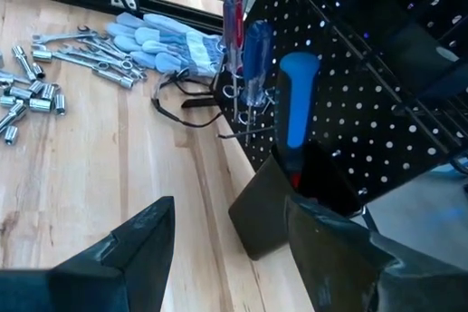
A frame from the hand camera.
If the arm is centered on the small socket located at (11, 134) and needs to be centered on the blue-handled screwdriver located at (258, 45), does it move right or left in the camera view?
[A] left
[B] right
[B]
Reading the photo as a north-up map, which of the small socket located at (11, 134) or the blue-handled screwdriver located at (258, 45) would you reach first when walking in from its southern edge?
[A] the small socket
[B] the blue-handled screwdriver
[A]
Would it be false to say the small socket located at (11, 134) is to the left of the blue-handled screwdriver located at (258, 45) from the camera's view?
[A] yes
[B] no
[B]
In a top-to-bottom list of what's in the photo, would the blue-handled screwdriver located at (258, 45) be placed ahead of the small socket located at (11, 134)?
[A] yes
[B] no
[A]
